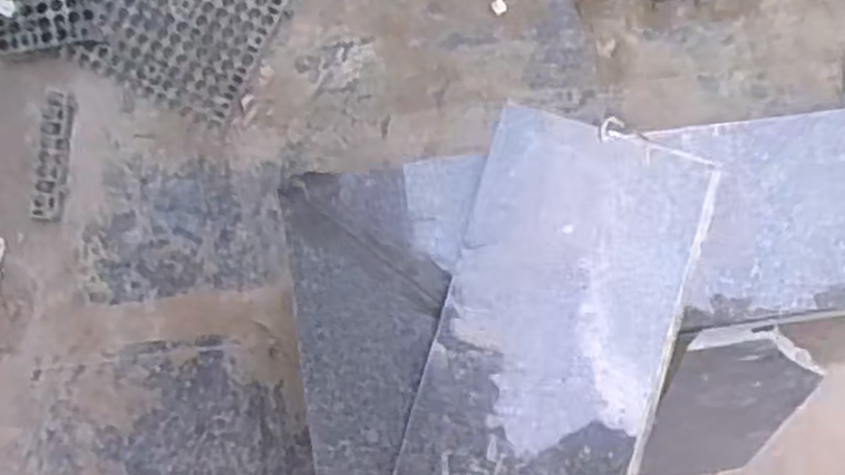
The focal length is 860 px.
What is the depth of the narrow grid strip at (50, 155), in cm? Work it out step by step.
Edges: (59, 89), (46, 223)
Real size ≈ 20.2 cm
Size in the image = sqrt((59 - 46)^2 + (223 - 89)^2) = 135 px
Distance = focal length * real size / size in the image = 860 * 20.2 / 135 = 128.7 cm
